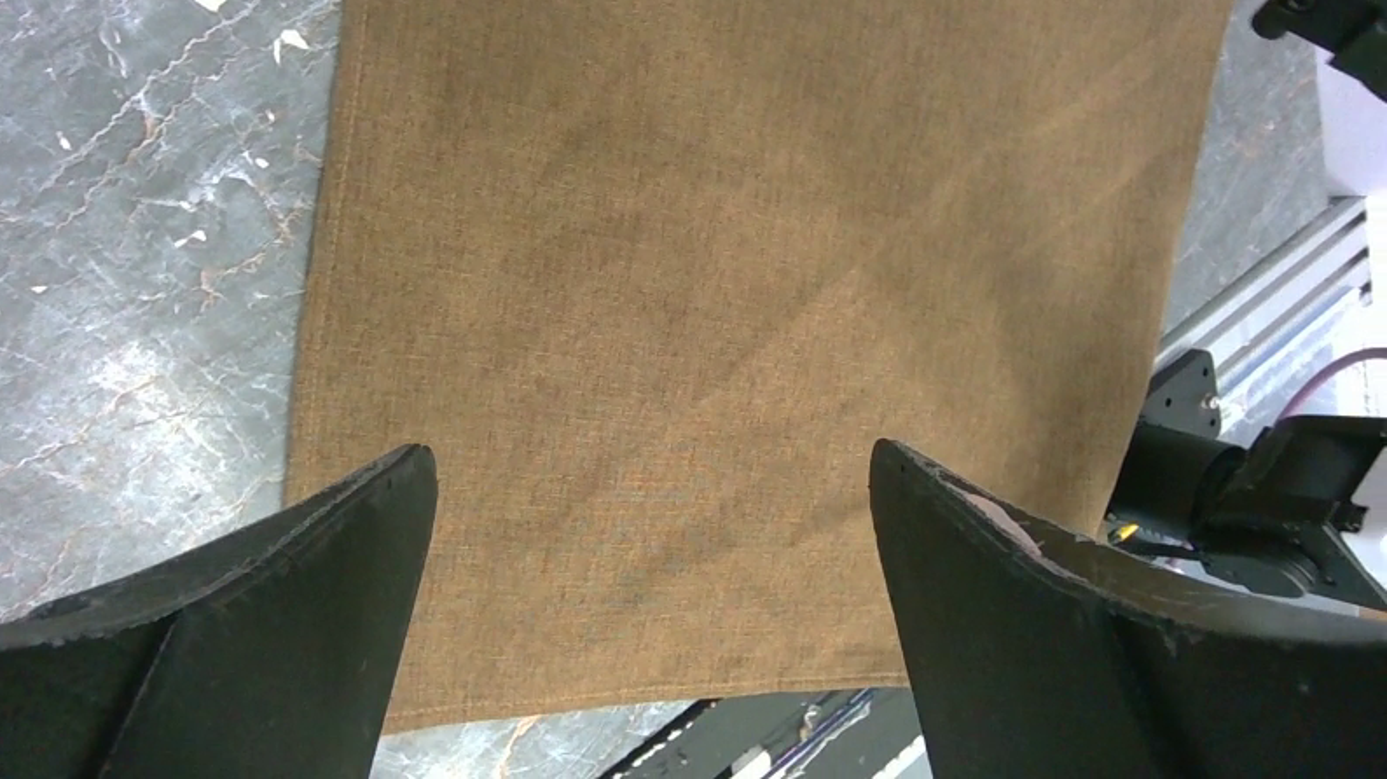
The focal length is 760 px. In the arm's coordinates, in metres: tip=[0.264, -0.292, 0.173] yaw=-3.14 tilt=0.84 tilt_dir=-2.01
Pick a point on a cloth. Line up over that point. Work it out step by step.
Cloth: pixel (757, 186)
Spot straight below the gripper: (475, 356)
Gap right in the image: about 0.125 m
Gap up in the image: about 0.068 m
Image right, in the arm's axes = (cos(yaw), sin(yaw)) = (cos(-3.14), sin(-3.14)) = (-1.000, -0.002)
Image up, in the arm's axes = (-sin(yaw), cos(yaw)) = (0.002, -1.000)
Move = gap right * image right + gap up * image up = 0.125 * (-1.000, -0.002) + 0.068 * (0.002, -1.000) = (-0.125, -0.068) m
Target = tip + move = (0.264, -0.292) + (-0.125, -0.068) = (0.139, -0.360) m
Distance to move = sqrt((-0.125)^2 + (-0.068)^2) = 0.142 m
Lined up to begin with (within 0.02 m)? 0.142 >= 0.02, so no
